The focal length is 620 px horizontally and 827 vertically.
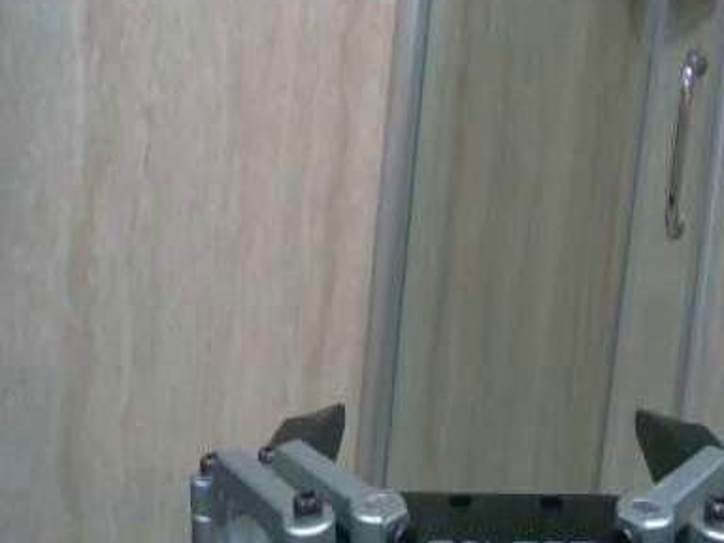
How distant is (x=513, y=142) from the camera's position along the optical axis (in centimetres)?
80.3

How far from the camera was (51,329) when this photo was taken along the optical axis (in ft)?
2.30

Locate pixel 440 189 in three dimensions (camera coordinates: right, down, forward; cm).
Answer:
(11.8, -9.1, 89.5)

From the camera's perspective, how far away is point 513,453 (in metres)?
0.81

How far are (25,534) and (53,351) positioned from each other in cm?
14.6

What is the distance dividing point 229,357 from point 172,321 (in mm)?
86

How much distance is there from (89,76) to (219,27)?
0.489ft

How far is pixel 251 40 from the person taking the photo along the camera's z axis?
30.77 inches

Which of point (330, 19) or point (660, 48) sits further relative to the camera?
point (330, 19)

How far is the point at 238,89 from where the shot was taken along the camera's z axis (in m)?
0.78

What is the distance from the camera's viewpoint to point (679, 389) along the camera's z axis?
0.67 meters

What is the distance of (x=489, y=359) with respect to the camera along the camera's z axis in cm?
83.7

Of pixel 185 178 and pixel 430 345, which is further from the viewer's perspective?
pixel 430 345

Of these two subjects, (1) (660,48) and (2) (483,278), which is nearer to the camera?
(1) (660,48)

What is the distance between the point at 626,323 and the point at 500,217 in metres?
0.21

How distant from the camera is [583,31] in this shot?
730mm

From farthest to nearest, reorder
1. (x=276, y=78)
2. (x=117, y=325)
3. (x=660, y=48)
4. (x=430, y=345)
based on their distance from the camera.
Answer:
1. (x=430, y=345)
2. (x=276, y=78)
3. (x=117, y=325)
4. (x=660, y=48)

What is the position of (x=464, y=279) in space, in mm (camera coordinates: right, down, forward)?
(149, 8, 865)

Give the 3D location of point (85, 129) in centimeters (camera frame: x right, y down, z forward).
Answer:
(-28.0, -11.3, 68.6)

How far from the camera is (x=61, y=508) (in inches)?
29.05

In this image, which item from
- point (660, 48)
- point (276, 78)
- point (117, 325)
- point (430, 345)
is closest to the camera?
point (660, 48)

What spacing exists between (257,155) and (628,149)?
1.514ft

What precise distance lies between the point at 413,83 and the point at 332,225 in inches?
7.82
